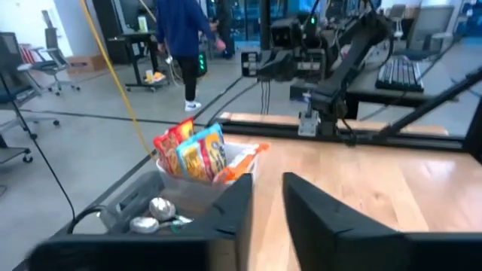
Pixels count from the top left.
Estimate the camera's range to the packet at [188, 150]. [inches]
Approximately 18.7 inches
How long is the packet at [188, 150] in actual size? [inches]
Approximately 3.0 inches
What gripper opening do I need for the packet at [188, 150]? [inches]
Approximately 1.7 inches
